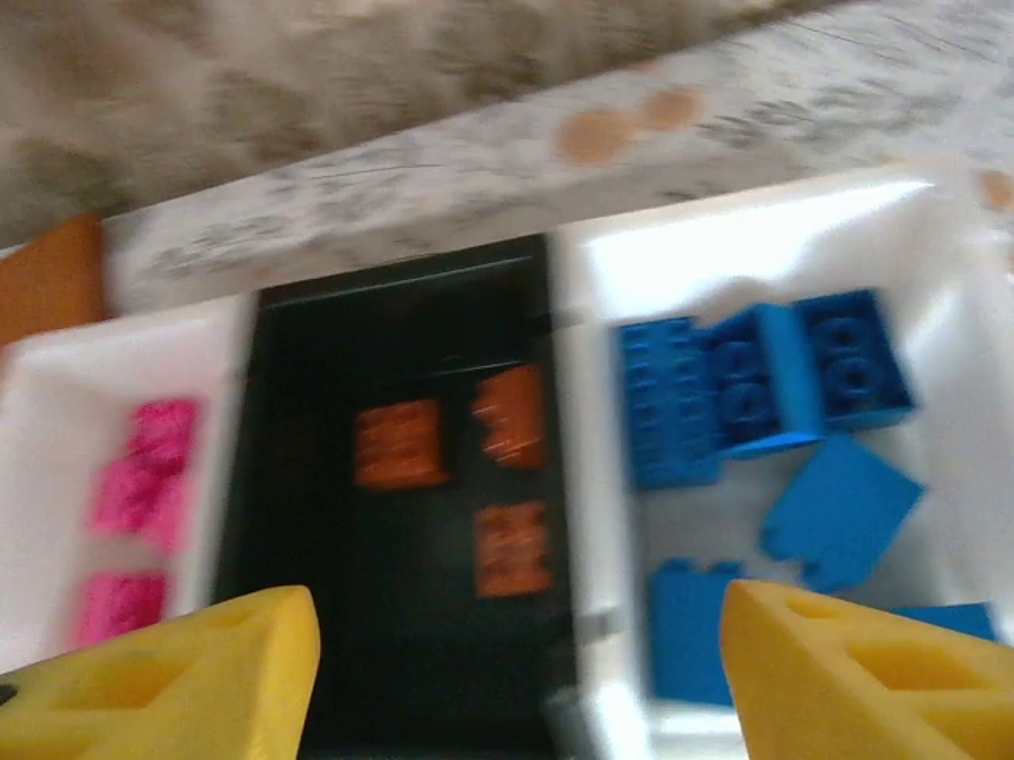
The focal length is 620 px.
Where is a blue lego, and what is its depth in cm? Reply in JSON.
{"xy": [835, 518], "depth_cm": 19.1}
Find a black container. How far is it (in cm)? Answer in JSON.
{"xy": [434, 672], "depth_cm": 23.7}
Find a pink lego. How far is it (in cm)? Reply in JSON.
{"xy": [124, 602], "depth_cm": 25.9}
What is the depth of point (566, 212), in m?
0.30
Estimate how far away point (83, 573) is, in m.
0.27
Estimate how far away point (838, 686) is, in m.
0.06
